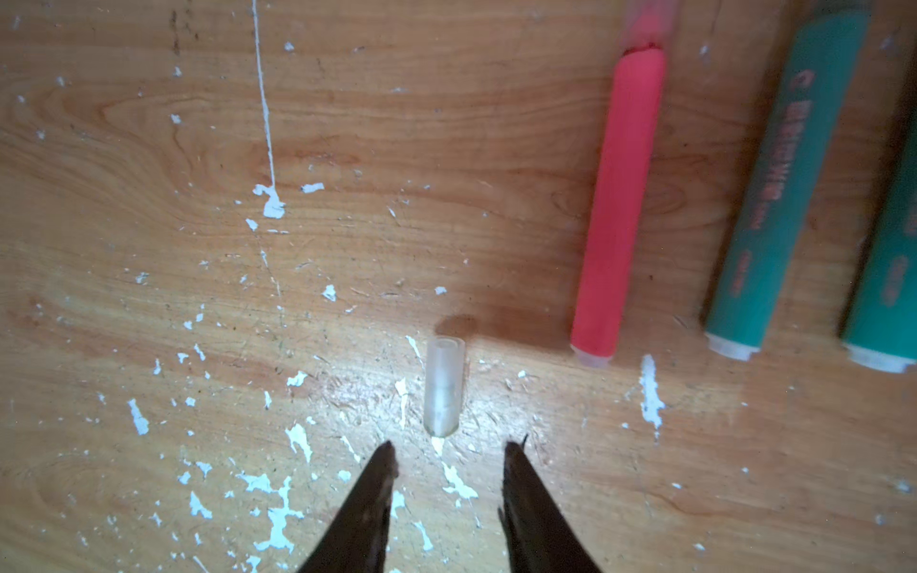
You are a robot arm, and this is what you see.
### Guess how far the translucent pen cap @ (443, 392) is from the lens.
It's roughly 12.8 centimeters from the lens.

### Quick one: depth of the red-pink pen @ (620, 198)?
Somewhere near 10.7 centimeters.

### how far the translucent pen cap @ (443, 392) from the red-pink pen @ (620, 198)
Approximately 9.2 centimeters.

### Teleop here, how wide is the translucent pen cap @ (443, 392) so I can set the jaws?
It's about 1.7 centimeters across.

